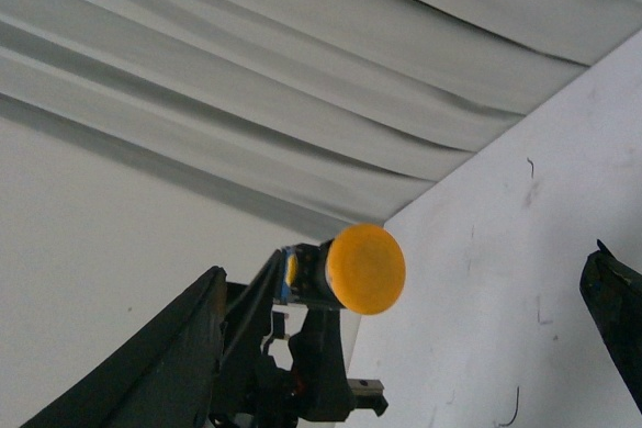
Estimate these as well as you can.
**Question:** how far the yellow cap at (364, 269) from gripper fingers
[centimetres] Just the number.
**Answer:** 9.7

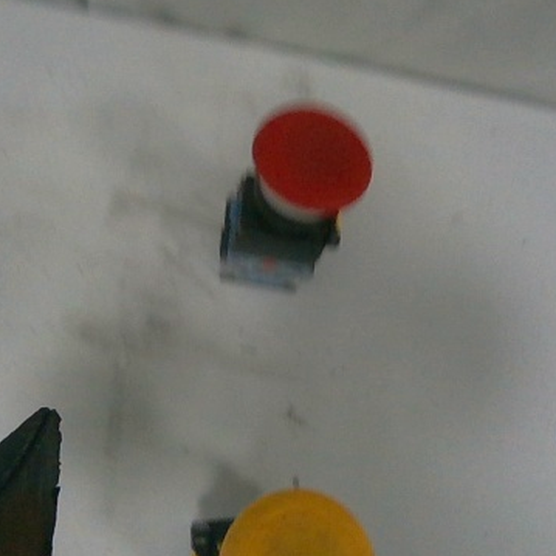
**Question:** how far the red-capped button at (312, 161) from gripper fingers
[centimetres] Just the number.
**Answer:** 10.2

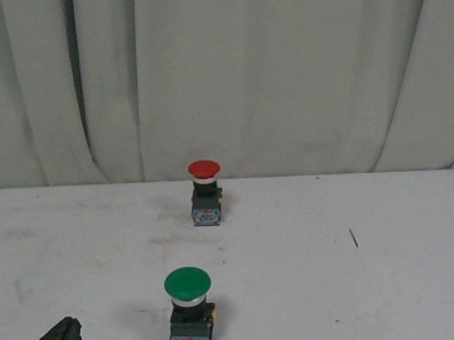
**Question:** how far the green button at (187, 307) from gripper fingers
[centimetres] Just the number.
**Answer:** 30.1

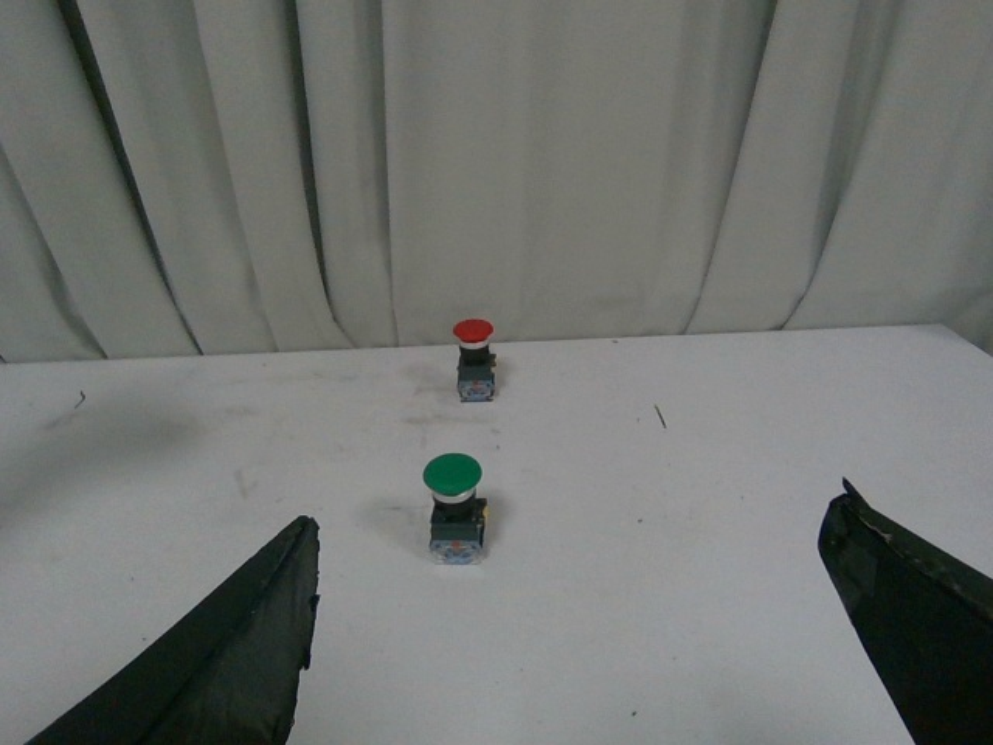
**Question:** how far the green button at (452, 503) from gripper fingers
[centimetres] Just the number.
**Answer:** 30.2

